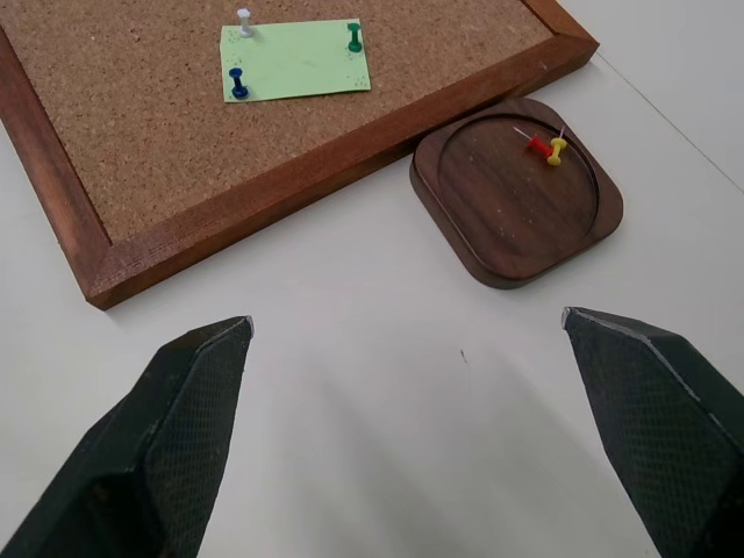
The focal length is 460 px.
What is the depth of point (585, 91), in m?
0.258
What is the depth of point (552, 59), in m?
0.250
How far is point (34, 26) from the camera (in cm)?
23.0
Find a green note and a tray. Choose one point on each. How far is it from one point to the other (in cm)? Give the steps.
Green note: at (297, 61), depth ≈ 23.6 cm
Tray: at (519, 210), depth ≈ 21.7 cm
Difference in the image plane ≈ 13.5 cm
Depth difference = 23.6 − 21.7 = 1.9 cm
Distance = √(difference in the image plane² + depth difference²) = √(13.5² + 1.9²) = 13.6 cm
